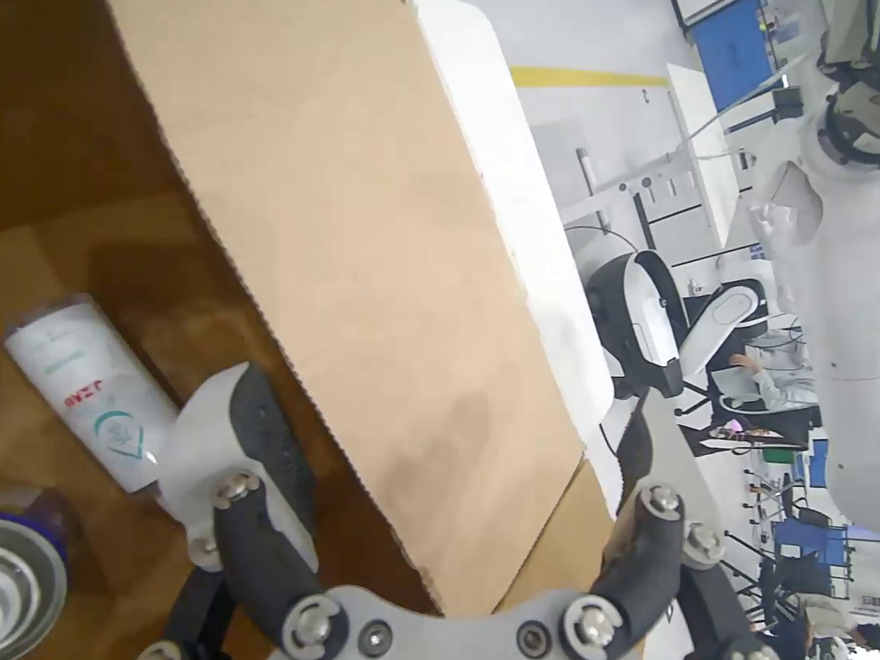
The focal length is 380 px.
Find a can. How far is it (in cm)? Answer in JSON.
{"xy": [69, 351], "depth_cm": 15.2}
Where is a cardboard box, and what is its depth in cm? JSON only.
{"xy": [305, 120], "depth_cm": 11.2}
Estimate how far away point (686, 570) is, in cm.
7.9
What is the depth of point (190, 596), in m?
0.075
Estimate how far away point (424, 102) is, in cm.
15.5
